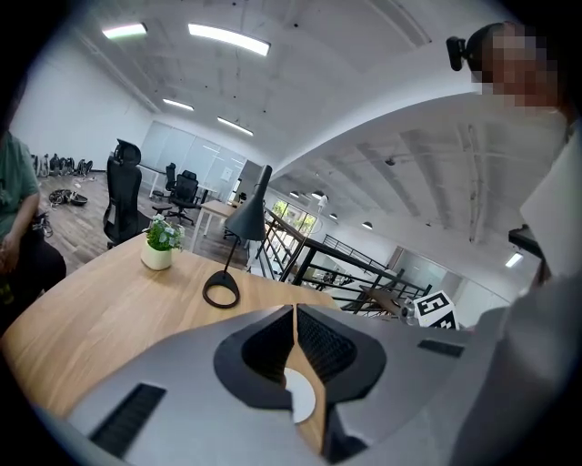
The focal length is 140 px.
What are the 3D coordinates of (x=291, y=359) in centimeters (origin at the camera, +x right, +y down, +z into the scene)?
(-0.4, 38.6, 33.8)

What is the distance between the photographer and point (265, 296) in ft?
1.985

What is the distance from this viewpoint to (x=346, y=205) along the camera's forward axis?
6436 mm

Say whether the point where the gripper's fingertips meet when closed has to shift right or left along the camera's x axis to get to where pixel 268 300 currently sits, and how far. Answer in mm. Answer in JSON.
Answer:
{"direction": "left", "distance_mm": 117}

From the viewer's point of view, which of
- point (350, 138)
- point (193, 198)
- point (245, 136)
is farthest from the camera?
point (245, 136)

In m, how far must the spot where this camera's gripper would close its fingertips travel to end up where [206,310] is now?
0.431

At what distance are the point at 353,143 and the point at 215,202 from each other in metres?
2.329

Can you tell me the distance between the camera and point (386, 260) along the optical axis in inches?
220.44

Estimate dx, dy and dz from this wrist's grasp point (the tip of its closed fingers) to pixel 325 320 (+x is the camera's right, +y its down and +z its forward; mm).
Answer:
(12, 1, -32)

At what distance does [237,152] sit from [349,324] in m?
5.749

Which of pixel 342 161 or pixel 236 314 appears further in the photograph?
pixel 342 161

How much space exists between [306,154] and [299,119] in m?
1.961

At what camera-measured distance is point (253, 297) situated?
556 mm

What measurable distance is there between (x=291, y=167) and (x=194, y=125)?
4150 mm

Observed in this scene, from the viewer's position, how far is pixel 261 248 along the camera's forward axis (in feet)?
8.137

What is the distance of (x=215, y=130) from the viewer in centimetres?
384.1

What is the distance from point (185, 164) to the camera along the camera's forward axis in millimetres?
3736

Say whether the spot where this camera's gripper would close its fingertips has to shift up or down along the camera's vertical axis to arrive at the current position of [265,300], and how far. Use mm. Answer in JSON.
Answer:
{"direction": "down", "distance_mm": 241}

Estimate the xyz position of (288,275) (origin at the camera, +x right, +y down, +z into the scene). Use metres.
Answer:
(-0.040, 0.397, 1.321)

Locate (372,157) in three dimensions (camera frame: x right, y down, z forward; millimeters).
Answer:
(2091, -2055, 3032)

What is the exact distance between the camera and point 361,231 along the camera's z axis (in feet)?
20.859

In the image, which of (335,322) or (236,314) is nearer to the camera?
(335,322)

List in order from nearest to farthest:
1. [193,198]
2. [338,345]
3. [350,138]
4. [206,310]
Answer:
[338,345] → [206,310] → [350,138] → [193,198]

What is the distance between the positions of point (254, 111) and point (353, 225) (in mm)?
6207

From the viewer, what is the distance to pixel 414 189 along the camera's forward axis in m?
3.069

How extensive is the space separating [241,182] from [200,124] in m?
2.692

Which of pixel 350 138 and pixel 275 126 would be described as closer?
pixel 350 138
